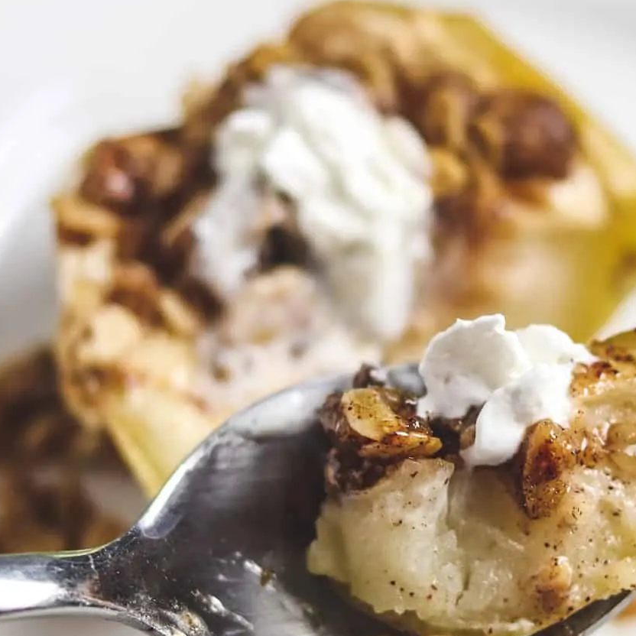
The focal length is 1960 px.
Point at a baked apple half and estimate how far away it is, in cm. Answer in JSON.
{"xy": [335, 221], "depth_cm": 22.0}
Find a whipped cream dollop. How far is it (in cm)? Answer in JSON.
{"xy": [322, 195], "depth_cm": 22.1}
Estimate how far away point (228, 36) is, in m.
0.256
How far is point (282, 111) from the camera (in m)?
0.223
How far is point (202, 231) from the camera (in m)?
0.223
